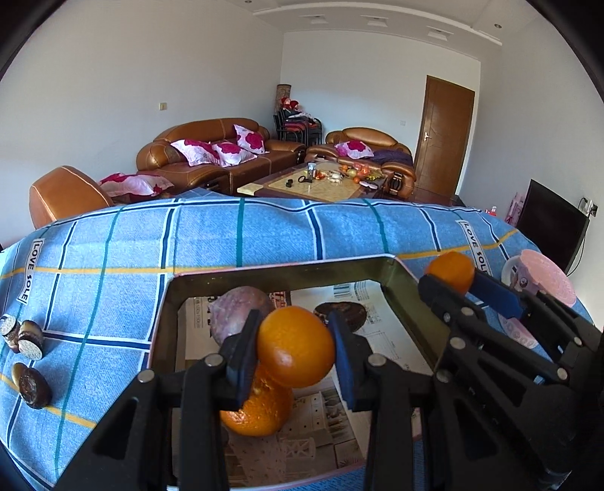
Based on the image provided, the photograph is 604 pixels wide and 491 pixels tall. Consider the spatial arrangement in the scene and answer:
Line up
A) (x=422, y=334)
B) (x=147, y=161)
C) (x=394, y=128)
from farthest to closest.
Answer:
(x=394, y=128)
(x=147, y=161)
(x=422, y=334)

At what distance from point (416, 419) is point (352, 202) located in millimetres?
241

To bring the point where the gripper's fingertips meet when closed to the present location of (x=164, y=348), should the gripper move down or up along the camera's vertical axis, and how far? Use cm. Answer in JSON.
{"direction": "down", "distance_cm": 2.5}

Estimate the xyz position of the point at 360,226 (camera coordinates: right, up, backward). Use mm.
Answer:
(72, 36, -248)

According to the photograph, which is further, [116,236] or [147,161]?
[147,161]

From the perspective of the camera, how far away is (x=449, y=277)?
0.12 metres

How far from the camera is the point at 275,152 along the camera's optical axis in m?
2.80

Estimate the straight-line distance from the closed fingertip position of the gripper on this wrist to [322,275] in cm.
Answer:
7.9

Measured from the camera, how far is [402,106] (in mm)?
2959

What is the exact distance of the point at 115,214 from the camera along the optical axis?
21.3 centimetres

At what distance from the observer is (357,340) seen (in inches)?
3.60

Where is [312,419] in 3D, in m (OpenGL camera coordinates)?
(0.011, -0.104, -0.124)

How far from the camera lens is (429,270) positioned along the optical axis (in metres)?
0.14

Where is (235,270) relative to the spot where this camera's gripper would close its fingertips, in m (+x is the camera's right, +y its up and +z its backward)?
(-0.046, 0.025, -0.044)

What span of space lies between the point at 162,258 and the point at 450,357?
238mm

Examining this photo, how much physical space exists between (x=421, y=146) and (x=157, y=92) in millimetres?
3943

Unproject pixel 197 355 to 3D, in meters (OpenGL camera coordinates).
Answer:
(-0.074, -0.074, -0.154)

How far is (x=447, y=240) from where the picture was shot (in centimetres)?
25.4

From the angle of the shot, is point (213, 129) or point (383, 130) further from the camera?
point (383, 130)

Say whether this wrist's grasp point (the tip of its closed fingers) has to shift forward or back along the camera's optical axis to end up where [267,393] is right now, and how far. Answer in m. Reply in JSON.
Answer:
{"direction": "back", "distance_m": 0.023}

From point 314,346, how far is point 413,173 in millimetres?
3205

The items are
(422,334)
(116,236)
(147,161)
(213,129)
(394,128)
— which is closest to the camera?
(422,334)

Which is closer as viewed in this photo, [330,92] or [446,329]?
[446,329]

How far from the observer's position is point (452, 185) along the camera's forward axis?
3301 millimetres

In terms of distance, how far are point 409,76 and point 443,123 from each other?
0.99 metres

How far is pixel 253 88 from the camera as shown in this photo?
9.562ft

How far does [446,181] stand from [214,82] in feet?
13.19
